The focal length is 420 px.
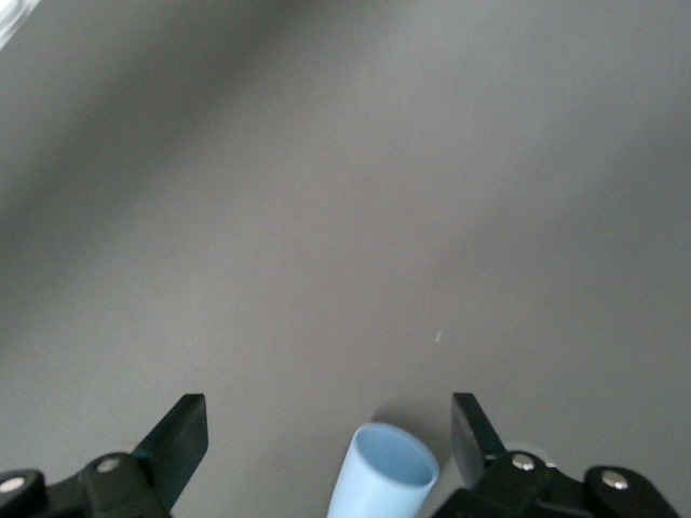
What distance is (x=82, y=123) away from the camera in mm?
395

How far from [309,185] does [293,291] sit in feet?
0.330

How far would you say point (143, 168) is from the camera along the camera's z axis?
0.394 m

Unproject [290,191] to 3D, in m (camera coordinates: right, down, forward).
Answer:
(-0.053, -0.064, 0.388)

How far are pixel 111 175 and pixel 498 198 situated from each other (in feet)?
1.192

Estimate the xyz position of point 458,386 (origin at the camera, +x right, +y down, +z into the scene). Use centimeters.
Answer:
(10.2, 11.8, 38.8)

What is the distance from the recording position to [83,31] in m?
0.392

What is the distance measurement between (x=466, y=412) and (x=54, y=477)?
1.503 ft

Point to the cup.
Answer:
(383, 475)

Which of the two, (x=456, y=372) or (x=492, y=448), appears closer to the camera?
(x=492, y=448)

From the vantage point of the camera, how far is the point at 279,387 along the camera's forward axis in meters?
0.396

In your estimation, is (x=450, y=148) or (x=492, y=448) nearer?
(x=492, y=448)

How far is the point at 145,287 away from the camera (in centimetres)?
39.8

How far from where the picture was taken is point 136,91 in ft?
1.285

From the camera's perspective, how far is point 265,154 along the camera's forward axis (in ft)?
1.273

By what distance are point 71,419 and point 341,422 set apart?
0.266 metres

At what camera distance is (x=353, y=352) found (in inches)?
15.40

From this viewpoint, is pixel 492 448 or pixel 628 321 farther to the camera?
pixel 628 321
